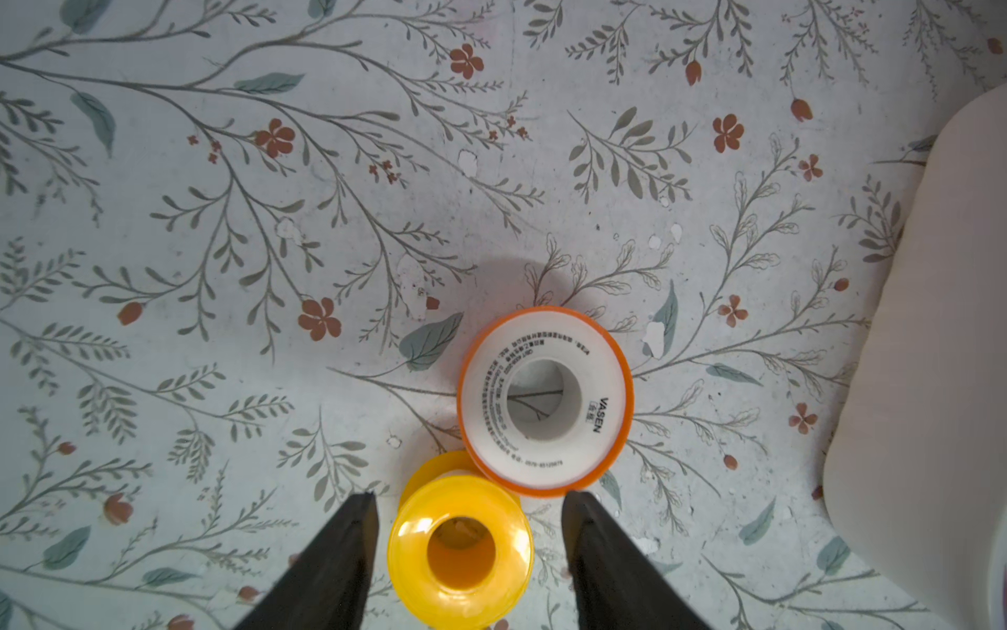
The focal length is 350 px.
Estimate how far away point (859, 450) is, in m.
0.155
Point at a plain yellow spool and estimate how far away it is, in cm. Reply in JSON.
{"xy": [459, 565], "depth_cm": 14.7}
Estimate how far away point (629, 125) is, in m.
0.161
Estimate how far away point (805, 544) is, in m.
0.172
